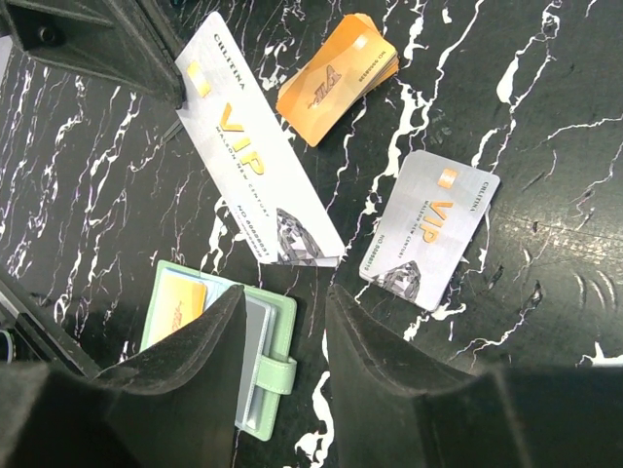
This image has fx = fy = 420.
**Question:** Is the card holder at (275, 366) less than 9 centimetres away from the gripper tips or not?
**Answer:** No

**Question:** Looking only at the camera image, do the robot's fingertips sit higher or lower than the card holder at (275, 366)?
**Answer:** Higher

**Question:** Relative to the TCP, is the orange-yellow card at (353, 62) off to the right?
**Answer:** Yes

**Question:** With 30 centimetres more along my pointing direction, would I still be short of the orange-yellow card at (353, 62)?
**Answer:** No

